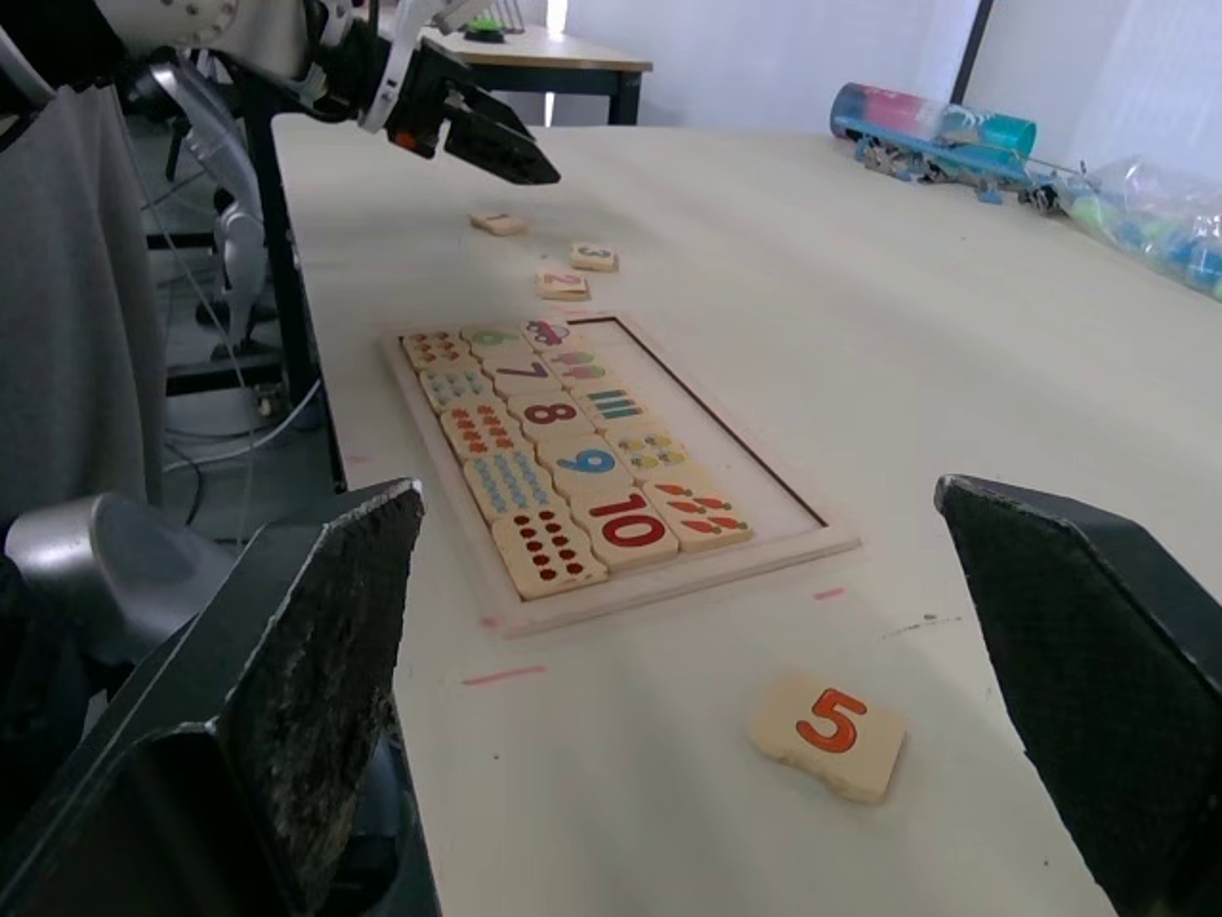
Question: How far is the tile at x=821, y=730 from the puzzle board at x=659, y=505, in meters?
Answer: Approximately 0.096m.

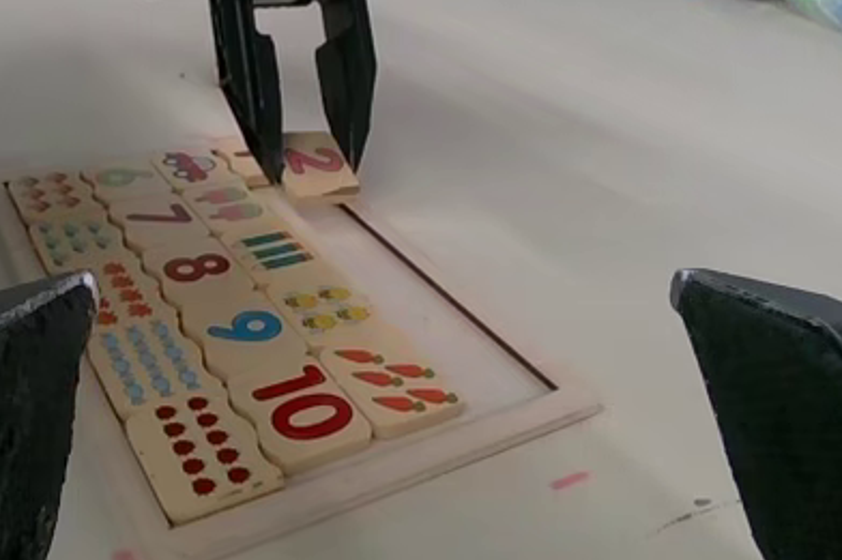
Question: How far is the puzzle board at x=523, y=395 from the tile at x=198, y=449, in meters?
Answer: Approximately 0.092m.

